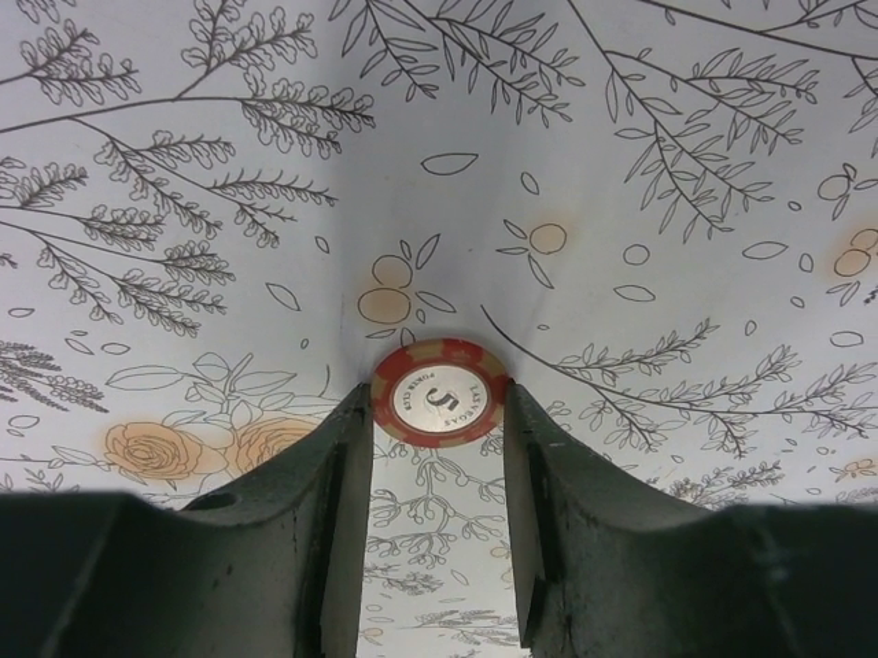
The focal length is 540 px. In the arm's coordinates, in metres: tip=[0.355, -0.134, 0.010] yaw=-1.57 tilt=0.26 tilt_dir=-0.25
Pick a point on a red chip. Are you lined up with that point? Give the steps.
Red chip: at (436, 390)
Where the gripper would land: (439, 401)
Gap right in the picture ≈ -0.001 m
Gap up in the picture ≈ 0.005 m
Picture right, in the arm's axes = (cos(yaw), sin(yaw)) = (cos(-1.57), sin(-1.57)) = (0.001, -1.000)
Picture up, in the arm's axes = (-sin(yaw), cos(yaw)) = (1.000, 0.001)
Move = gap right × picture right + gap up × picture up = -0.001 × (0.001, -1.000) + 0.005 × (1.000, 0.001) = (0.005, 0.001) m
Target = tip + move = (0.355, -0.134) + (0.005, 0.001) = (0.360, -0.133) m
Distance to move = √(0.005² + 0.001²) = 0.005 m
Lined up (within 0.02 m)? 0.005 < 0.02, so yes
